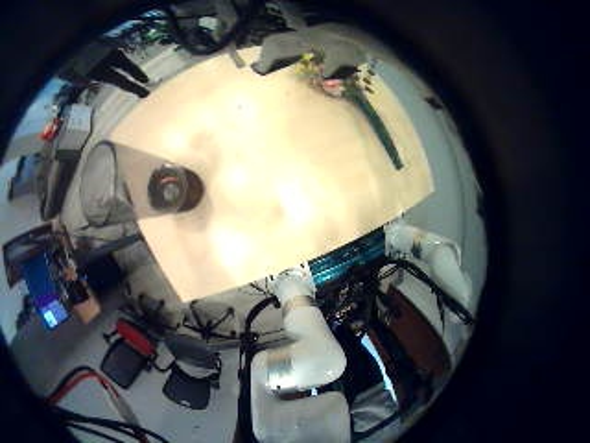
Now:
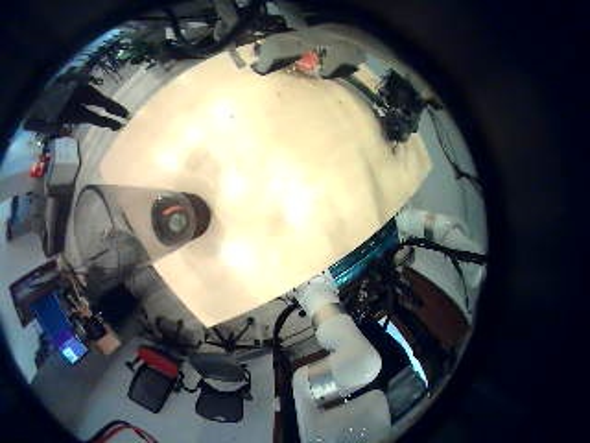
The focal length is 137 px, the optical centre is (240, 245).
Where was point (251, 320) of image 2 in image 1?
[231, 310]
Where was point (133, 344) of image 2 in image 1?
[113, 316]
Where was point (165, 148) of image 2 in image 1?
[174, 126]
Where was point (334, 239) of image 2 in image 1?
[321, 233]
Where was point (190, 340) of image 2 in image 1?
[169, 321]
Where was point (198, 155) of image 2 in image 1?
[203, 137]
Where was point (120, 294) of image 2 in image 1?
[107, 263]
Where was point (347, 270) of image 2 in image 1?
[328, 270]
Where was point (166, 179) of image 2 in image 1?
[170, 154]
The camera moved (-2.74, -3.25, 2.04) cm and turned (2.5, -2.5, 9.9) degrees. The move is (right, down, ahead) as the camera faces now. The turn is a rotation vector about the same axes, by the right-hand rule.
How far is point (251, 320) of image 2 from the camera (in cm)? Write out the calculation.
Same point in image 1: (231, 310)
Lens distortion: small
Corrected for the turn = (231, 310) rotated by (-2.5, 2.5, -9.9) degrees = (249, 318)
Disparity in x = 249 − 251 = -2 px, too small to triangulate
Depth by eye ≈ 131.2 cm
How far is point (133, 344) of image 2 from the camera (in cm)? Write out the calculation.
Same point in image 1: (113, 316)
Lens distortion: too large to triangulate
Depth by eye ≈ 142.4 cm
